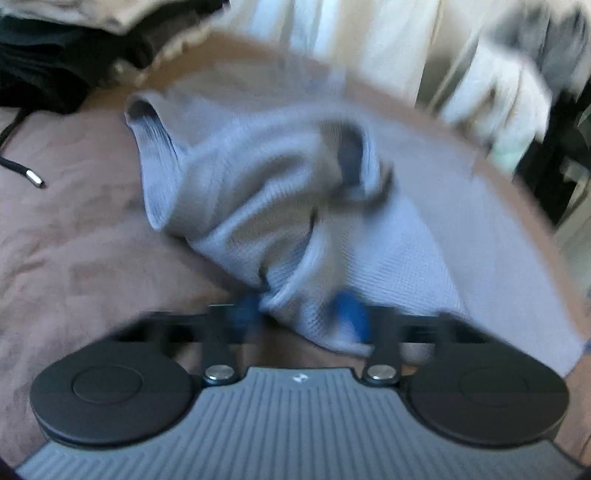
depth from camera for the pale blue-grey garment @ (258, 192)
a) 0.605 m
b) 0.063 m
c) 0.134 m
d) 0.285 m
c
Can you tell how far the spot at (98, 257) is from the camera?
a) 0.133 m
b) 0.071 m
a
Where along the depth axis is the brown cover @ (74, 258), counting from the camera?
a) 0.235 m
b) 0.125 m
b
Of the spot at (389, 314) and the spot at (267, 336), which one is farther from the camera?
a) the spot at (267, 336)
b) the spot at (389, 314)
a
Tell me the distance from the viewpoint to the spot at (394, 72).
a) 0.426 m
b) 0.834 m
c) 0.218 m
b
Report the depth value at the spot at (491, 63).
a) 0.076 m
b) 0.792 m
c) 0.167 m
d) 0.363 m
b
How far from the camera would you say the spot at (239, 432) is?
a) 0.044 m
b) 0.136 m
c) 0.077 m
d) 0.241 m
a
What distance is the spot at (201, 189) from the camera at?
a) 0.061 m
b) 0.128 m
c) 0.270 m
b
